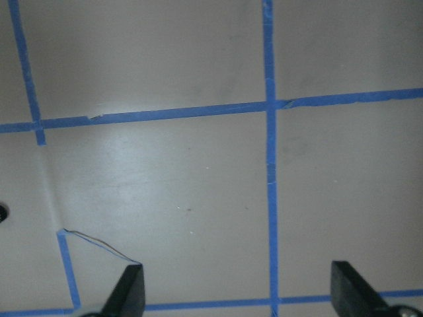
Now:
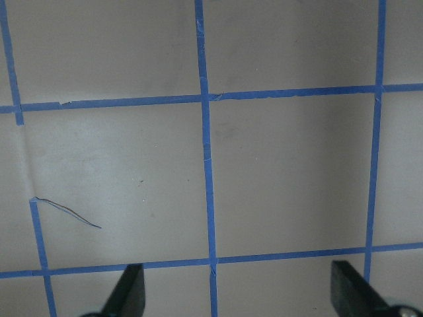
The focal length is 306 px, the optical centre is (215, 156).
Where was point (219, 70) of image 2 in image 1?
[290, 70]
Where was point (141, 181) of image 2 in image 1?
[189, 210]
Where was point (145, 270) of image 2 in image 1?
[194, 310]
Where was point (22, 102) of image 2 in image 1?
[42, 118]
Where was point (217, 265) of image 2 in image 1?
[280, 305]
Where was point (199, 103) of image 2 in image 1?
[264, 112]
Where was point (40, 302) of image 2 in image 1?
out of view
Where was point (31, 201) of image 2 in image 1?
[59, 234]
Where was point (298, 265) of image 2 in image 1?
hidden
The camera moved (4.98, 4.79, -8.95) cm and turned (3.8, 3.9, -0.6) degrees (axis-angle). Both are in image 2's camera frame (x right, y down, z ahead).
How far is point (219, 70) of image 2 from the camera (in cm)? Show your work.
Match in image 1: (290, 70)
Lens distortion: small
With the camera's turn undone = (290, 70) rotated by (-3.8, -3.9, 0.6) degrees = (268, 93)
Parallax in x = 268 − 219 = 49 px
Pixels from centre = 268 − 215 = 53 px
Depth = (focal length × move right − pixels from centre × move ahead) / parallax = (306 × 4.98 − 53 × (-8.95)) / 49 = (1523.88 − (-474.35)) / 49 = 1998.23 / 49 = 40.8 cm
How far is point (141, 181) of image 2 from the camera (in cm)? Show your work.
Match in image 1: (189, 210)
Lens distortion: small
With the camera's turn undone = (189, 210) rotated by (-3.8, -3.9, 0.6) degrees = (167, 231)
Parallax in y = 231 − 181 = 50 px
Pixels from centre = 231 − 156 = 75 px
Depth = (focal length × move down − pixels from centre × move ahead) / parallax = (306 × 4.79 − 75 × (-8.95)) / 50 = (1465.74 − (-671.25)) / 50 = 2136.99 / 50 = 42.7 cm
